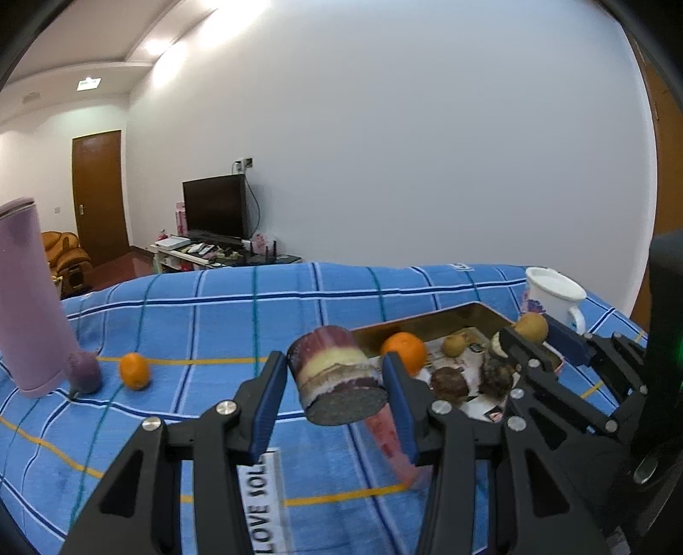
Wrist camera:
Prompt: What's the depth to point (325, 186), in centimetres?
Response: Approximately 138.6 centimetres

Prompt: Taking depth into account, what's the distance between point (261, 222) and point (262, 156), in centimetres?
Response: Approximately 46.0 centimetres

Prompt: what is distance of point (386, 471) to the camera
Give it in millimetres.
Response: Approximately 157 millimetres

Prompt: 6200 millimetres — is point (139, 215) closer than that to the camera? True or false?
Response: True

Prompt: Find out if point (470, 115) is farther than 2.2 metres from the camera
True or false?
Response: False

